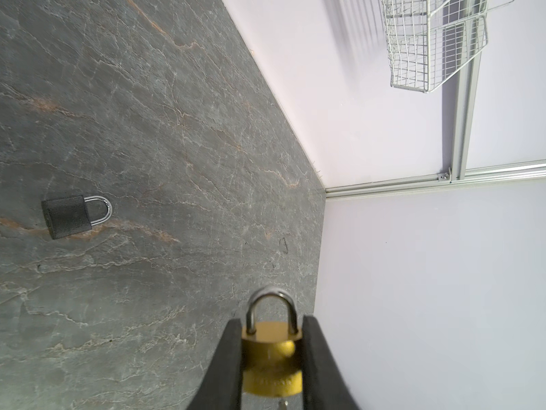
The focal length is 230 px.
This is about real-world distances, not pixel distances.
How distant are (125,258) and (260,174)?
0.980ft

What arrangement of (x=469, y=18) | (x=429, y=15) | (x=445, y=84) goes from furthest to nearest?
(x=445, y=84)
(x=469, y=18)
(x=429, y=15)

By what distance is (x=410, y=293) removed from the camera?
2.093 feet

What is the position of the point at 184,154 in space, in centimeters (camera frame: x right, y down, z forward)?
(-12.7, -6.7, 32.4)

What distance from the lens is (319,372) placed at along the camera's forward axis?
0.064 metres

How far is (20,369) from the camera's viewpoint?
0.176m

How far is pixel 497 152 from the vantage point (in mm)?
619

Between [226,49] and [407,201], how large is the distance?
2.204 feet

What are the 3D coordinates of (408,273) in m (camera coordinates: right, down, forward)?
(0.382, 0.179, 0.662)

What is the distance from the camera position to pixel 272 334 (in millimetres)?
82

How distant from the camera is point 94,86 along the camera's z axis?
0.233 m

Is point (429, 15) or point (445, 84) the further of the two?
point (445, 84)

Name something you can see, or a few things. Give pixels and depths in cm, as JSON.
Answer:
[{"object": "brass padlock", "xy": [269, 358], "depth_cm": 7.4}, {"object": "black padlock", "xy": [71, 216], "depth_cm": 20.0}]

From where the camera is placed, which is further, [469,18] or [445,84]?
[445,84]

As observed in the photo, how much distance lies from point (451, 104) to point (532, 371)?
0.553 m

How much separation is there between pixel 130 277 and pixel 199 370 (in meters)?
0.165

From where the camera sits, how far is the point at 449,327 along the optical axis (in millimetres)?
573

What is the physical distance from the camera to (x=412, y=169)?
0.743 metres
